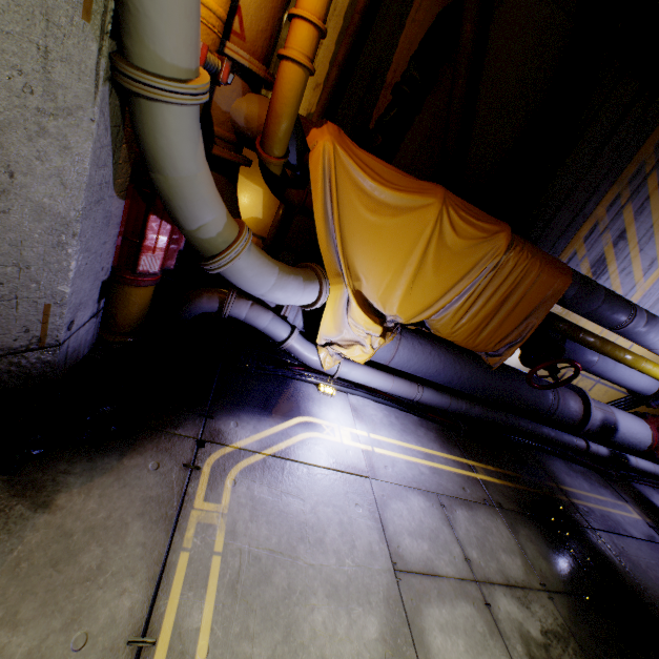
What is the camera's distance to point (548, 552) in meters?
3.21

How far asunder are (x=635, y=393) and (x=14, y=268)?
9029 millimetres

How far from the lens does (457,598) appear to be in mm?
2379

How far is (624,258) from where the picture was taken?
5.72 m

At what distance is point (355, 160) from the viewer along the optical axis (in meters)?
3.30

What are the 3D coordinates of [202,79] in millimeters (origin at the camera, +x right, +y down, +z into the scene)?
(-680, -1340, 1792)

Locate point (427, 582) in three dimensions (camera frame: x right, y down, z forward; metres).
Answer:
(0.69, 1.78, 2.38)

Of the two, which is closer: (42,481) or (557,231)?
(42,481)

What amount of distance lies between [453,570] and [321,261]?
391 centimetres

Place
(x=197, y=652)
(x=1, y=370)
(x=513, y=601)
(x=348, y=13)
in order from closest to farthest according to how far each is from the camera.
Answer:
(x=197, y=652) → (x=1, y=370) → (x=513, y=601) → (x=348, y=13)

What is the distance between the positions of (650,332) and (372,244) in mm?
4549

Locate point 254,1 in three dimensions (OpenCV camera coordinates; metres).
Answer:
(-0.61, -2.67, 2.72)

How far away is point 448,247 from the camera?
3916 millimetres

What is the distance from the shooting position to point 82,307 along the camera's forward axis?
2.38 meters

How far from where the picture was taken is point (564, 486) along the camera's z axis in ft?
14.7

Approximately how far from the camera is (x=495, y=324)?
4.57 meters

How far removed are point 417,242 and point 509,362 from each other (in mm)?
4008

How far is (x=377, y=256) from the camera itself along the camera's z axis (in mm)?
3754

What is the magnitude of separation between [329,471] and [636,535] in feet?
14.1

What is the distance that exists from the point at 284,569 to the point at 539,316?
428 centimetres

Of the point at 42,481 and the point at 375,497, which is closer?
the point at 42,481

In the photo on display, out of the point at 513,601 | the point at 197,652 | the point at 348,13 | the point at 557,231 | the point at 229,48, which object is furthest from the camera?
the point at 557,231
